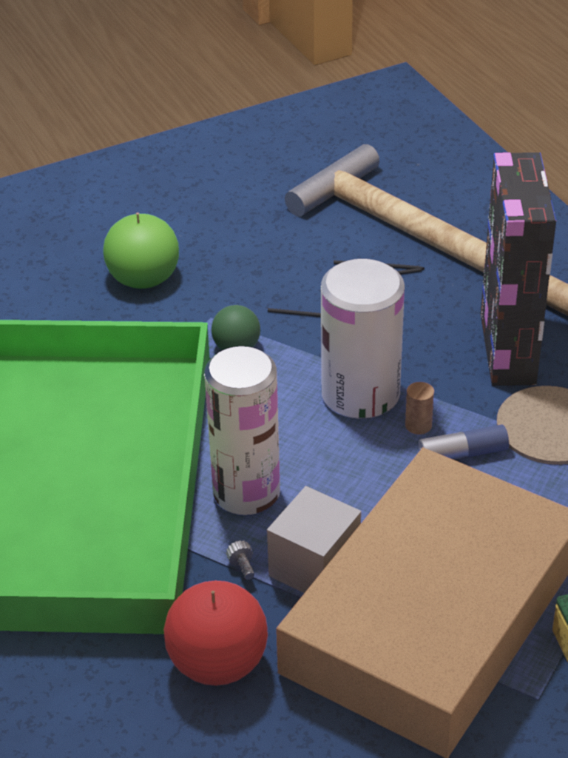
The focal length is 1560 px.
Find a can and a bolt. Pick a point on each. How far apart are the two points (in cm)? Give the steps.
Can: pixel (243, 430), depth ≈ 114.5 cm
Bolt: pixel (241, 557), depth ≈ 116.1 cm
Offset in the image plane ≈ 9.6 cm
Depth offset = 116.1 - 114.5 = 1.6 cm
Distance = √(offset in the image plane² + depth offset²) = √(9.6² + 1.6²) = 9.7 cm
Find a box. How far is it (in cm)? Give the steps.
Position in the image: (517, 267)
Edge pixels: (508, 385), (528, 152)
Apparent span = √((528 - 508)² + (385 - 152)²) = 234 px
Physical span ≈ 19.5 cm
Distance = focal length × physical span / apparent span = 1560 × 19.5 / 234 = 130.0 cm
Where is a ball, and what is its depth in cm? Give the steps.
Position in the image: (235, 328)
Edge pixels: (210, 329), (259, 324)
Apparent span = √((259 - 210)² + (329 - 324)²) = 49 px
Physical span ≈ 4.2 cm
Distance = focal length × physical span / apparent span = 1560 × 4.2 / 49 = 133.7 cm
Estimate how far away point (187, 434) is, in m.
1.22
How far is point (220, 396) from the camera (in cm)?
112.7
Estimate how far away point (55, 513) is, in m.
1.21
